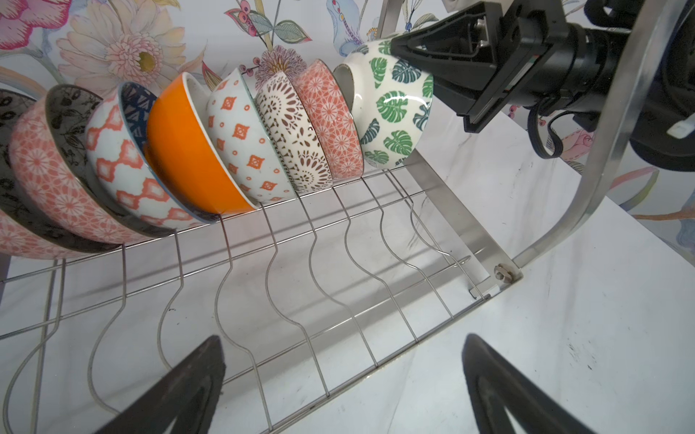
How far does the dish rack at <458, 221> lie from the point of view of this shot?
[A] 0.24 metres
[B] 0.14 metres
A
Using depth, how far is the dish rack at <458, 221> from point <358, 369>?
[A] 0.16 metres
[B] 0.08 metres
A
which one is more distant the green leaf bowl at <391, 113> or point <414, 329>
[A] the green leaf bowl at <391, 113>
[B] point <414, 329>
B
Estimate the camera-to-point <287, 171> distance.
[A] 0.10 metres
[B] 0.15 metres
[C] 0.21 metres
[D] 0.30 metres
C
